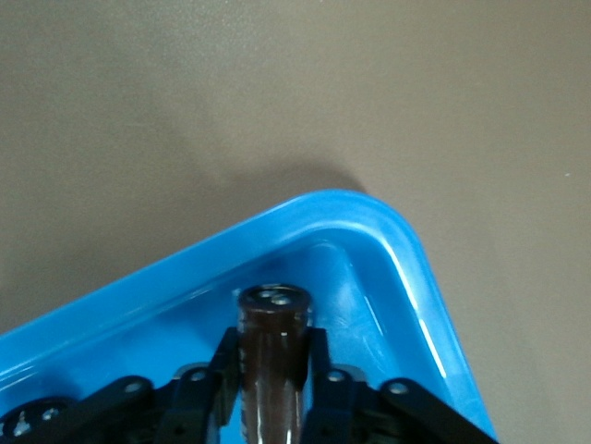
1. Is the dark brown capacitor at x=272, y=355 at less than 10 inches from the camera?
Yes
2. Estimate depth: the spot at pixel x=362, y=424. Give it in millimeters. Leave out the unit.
107
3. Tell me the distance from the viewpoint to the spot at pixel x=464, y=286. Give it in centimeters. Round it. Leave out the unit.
17
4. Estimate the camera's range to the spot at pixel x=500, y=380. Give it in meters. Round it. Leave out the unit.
0.18
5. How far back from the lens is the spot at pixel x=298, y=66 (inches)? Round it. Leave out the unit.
6
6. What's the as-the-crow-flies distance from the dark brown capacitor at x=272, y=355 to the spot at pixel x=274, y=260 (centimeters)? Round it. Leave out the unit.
4
